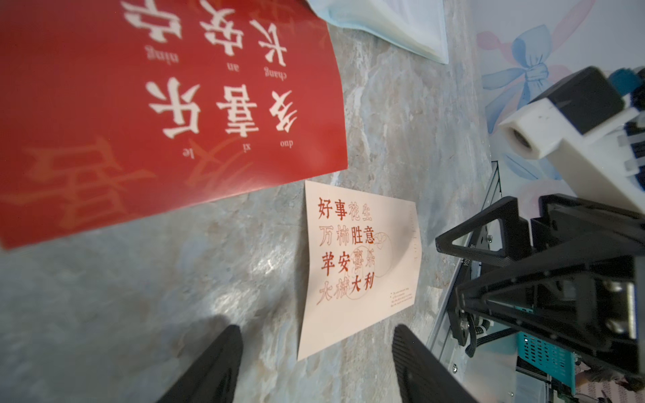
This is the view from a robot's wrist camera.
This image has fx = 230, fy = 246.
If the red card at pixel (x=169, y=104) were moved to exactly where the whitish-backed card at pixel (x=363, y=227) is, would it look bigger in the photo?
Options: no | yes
no
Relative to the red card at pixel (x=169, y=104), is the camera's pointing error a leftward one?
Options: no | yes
no
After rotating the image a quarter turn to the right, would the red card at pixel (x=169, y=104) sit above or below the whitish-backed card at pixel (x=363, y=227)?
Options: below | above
above
